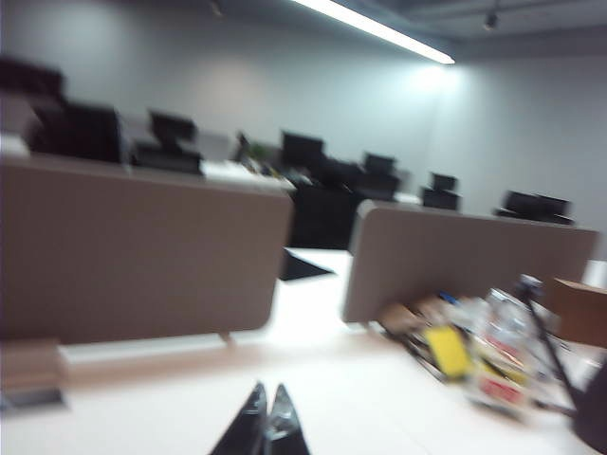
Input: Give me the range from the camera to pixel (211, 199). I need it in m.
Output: approximately 0.826 metres
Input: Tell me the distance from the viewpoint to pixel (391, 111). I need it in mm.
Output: approximately 5843 millimetres
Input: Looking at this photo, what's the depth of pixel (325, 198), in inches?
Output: approximately 120.3 inches
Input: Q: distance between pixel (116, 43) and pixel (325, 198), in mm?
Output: approximately 3313 millimetres
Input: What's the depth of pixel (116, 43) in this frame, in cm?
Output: approximately 471.2 centimetres
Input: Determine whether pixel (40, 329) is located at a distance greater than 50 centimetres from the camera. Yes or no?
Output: yes
